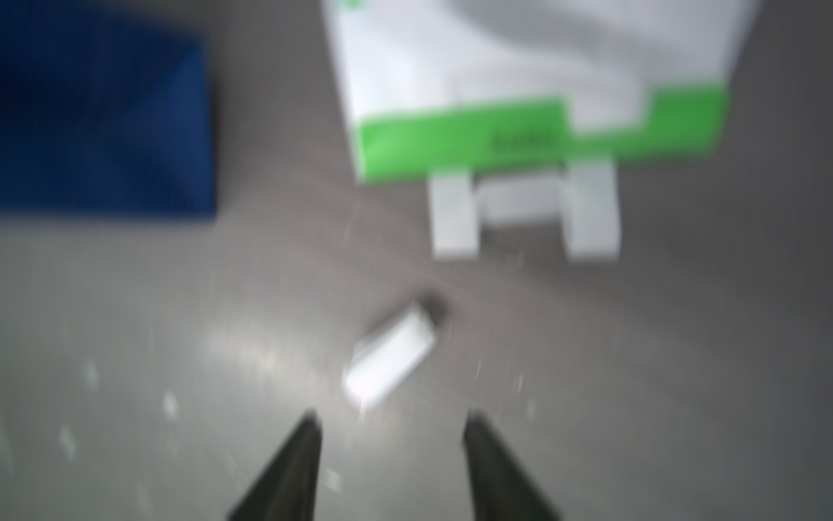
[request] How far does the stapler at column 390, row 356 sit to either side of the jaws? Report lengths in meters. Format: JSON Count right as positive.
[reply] {"right_m": -0.008}
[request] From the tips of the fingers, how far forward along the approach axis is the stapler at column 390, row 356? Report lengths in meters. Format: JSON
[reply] {"estimate_m": 0.062}
